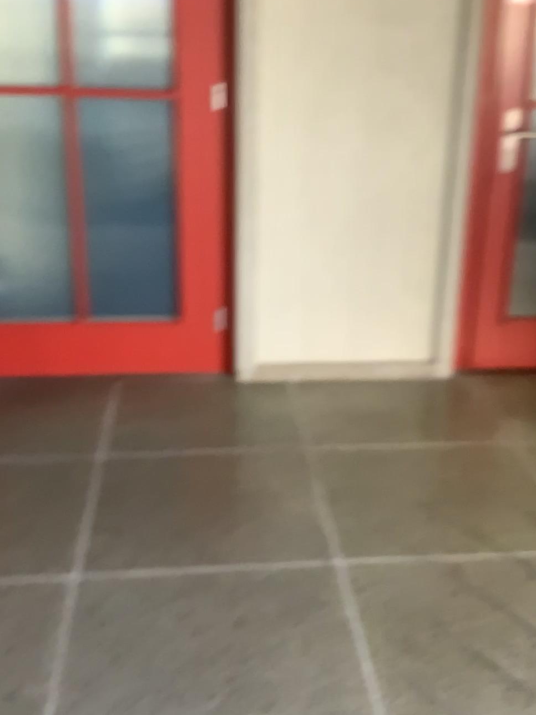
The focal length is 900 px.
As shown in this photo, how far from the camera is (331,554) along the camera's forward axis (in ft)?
8.20

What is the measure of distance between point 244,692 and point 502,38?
2.55 metres

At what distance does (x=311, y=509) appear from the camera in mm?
2714

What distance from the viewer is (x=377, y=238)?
3.52m

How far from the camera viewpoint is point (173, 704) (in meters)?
1.95

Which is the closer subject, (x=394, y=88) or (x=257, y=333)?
(x=394, y=88)

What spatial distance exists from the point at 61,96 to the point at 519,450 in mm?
2076

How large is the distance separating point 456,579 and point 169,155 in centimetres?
190

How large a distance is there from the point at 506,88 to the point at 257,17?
100 cm

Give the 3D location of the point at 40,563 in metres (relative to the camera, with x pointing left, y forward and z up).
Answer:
(0.60, 2.45, -0.54)

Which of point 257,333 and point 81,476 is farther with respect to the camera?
point 257,333

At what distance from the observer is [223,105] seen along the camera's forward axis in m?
3.36

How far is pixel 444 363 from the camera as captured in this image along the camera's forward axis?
12.3ft

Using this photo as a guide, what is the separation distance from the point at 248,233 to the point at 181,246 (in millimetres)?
270

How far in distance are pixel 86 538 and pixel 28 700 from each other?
624mm

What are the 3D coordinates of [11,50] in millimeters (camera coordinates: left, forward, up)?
(1083, 3849, 1296)

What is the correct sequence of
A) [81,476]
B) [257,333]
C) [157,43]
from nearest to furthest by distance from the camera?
1. [81,476]
2. [157,43]
3. [257,333]

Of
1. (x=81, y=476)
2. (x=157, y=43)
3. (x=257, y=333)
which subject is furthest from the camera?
(x=257, y=333)

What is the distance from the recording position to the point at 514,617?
88.0 inches

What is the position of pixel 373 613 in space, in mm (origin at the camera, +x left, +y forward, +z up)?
(-264, 2257, -639)

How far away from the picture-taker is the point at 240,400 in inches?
136

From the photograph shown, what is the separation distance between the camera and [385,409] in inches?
134
